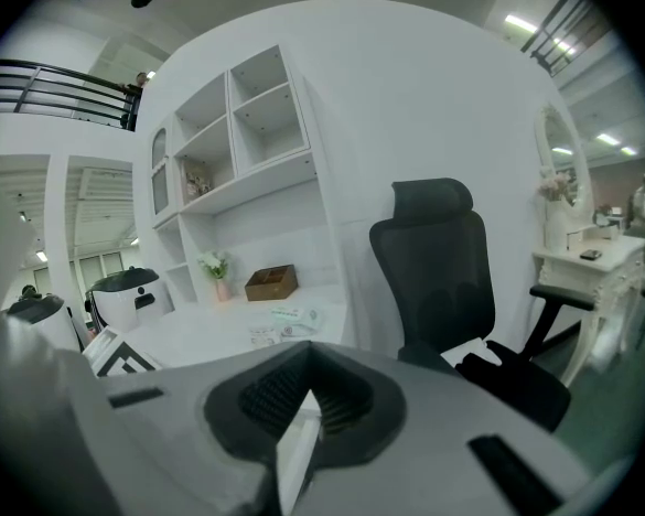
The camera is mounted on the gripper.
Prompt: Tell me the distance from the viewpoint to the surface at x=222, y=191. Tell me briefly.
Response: From the viewpoint of this photo, the surface at x=222, y=191 is 0.572 m away.

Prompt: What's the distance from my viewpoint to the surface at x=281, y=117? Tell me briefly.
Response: Seen from the camera, the surface at x=281, y=117 lies at a depth of 0.610 m.

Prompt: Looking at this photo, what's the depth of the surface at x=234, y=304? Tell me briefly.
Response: The camera sees the surface at x=234, y=304 at a depth of 0.712 m.

